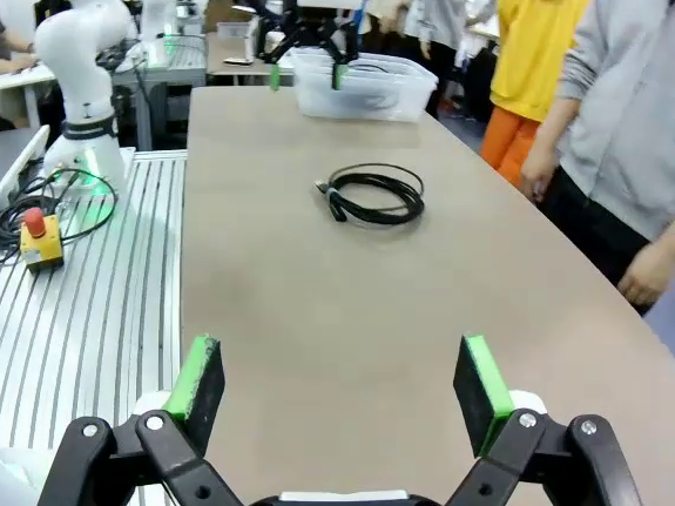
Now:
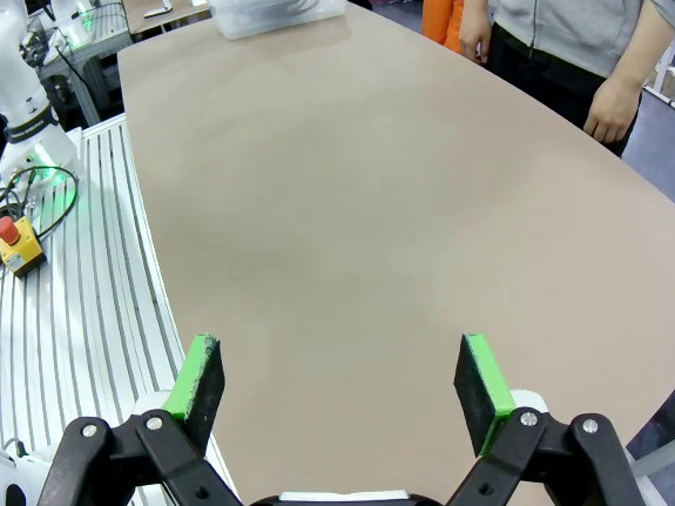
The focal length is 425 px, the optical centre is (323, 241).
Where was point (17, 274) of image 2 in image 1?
[29, 267]
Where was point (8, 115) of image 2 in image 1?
[69, 109]
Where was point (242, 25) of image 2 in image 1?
[319, 104]
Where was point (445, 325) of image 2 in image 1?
[451, 460]
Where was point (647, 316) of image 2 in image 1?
[640, 485]
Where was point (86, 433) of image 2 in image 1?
on the gripper
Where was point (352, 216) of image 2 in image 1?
[386, 329]
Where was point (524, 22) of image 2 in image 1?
[587, 172]
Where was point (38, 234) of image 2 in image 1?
[62, 236]
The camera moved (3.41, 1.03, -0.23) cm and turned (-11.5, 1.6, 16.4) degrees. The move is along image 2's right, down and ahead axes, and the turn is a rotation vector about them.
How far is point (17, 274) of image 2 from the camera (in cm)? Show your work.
Match in image 1: (29, 267)
Lens distortion: too large to triangulate
Depth ~ 62.5 cm
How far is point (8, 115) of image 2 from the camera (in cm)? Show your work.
Match in image 1: (69, 109)
Lens distortion: too large to triangulate
Depth ~ 70.1 cm
